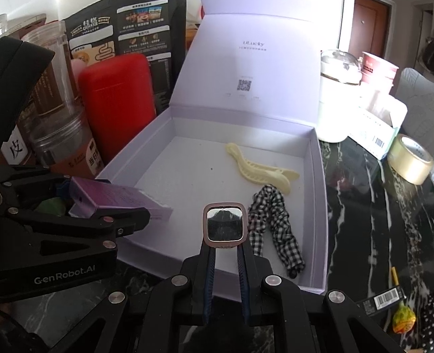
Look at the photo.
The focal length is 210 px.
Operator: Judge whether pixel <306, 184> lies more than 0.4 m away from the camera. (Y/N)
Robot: N
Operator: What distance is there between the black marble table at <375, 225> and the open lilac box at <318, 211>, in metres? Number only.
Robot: 0.116
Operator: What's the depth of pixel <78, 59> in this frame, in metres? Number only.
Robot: 0.241
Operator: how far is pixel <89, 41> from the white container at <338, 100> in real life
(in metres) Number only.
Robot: 0.424
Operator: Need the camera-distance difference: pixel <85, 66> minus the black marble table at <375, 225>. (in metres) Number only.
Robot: 0.043
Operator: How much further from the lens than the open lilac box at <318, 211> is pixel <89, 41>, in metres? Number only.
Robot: 0.071
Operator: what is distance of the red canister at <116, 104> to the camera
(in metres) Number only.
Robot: 0.222
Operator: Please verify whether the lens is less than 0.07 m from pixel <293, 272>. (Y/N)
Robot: N
